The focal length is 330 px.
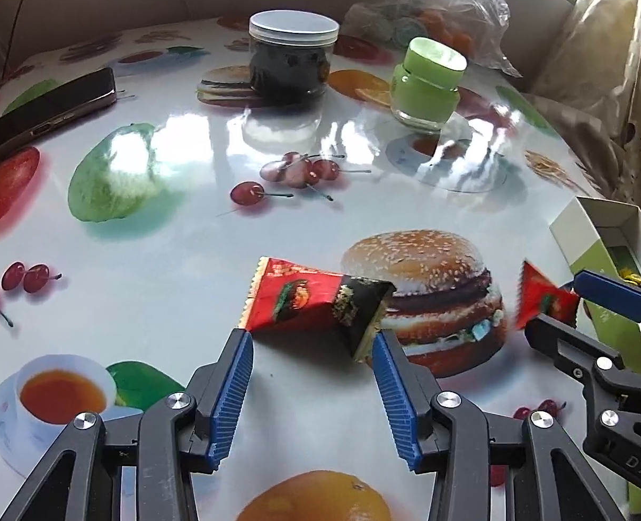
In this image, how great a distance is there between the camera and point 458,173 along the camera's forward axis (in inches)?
8.55

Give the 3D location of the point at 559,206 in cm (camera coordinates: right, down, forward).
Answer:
(20.8, -4.6, 22.5)

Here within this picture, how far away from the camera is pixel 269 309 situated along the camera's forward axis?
0.134 meters

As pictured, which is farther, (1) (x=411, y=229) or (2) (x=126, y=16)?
(2) (x=126, y=16)

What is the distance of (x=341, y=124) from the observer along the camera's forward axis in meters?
0.223

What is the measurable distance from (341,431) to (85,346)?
118 mm

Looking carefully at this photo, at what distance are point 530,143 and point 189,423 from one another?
0.363 m

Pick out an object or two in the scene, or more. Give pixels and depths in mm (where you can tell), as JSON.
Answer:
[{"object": "tabletop", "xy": [185, 238], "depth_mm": 153}, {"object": "curtain", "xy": [630, 58]}]

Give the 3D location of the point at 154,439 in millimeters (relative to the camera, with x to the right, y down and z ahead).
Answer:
(-38, 41, 60)

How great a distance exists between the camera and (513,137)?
270 mm

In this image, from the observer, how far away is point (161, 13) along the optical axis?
0.319 metres

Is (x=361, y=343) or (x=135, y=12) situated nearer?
(x=361, y=343)

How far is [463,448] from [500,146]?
0.911 ft

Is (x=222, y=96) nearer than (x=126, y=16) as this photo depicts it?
Yes

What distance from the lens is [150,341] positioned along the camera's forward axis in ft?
0.406

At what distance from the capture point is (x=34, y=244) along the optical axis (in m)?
0.133

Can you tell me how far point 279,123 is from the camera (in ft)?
0.701

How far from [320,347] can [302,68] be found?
0.660ft
